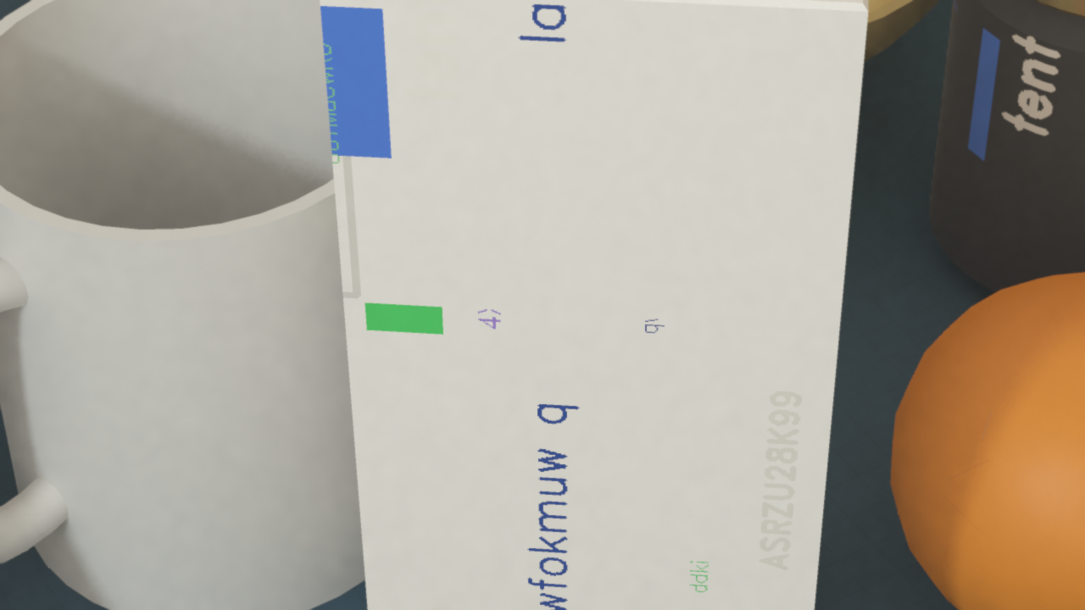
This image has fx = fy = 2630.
Question: How far from the camera would you say the point at 108,128 is?
Options: 20.9 inches | 13.0 inches
Answer: 20.9 inches

Question: From the camera, how far is the point at 1011,281?
Options: 34.0 inches | 22.7 inches
Answer: 22.7 inches

Question: Estimate, in the real 3D scene, the distance from the point at 811,353 to the point at 730,269.
Options: 1.4 inches | 0.8 inches
Answer: 0.8 inches

Question: which is nearer, the point at 651,581 or the point at 279,148
Options: the point at 279,148 | the point at 651,581
Answer: the point at 651,581

